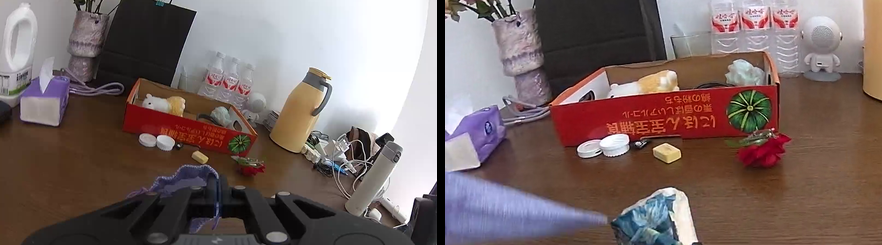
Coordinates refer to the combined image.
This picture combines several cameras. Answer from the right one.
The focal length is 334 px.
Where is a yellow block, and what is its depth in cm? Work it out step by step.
Location: (667, 152)
Endpoints: (654, 147), (679, 159)
Size in pixels = √((679 − 654)² + (159 − 147)²) = 28 px
Physical size ≈ 3.5 cm
Depth = focal length × physical size / size in pixels = 334 × 3.5 / 28 = 41.8 cm
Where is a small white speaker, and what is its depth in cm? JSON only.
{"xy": [822, 47], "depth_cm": 57.6}
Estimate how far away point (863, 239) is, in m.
0.24
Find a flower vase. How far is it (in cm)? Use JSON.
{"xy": [520, 51], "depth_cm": 67.2}
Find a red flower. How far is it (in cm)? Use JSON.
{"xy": [762, 151], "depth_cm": 33.5}
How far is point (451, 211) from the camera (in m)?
0.17
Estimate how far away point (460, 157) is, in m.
0.47
